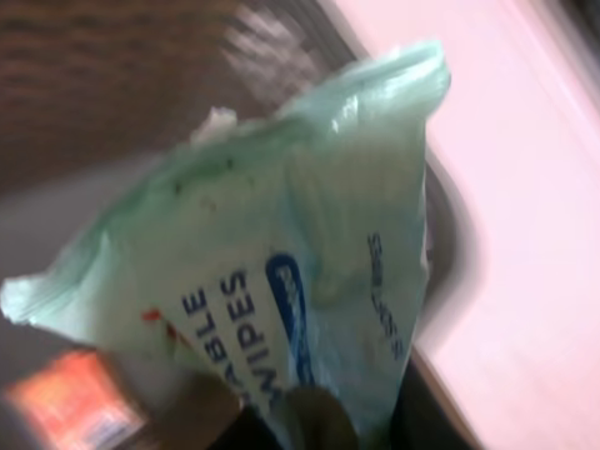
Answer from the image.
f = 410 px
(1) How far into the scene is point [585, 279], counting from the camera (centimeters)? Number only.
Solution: 41.8
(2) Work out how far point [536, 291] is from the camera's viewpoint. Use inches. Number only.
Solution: 18.1
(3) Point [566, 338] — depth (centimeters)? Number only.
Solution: 45.5
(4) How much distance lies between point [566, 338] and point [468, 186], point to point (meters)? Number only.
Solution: 0.218
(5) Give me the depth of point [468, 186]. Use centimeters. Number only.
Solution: 46.8
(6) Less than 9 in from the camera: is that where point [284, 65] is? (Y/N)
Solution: N
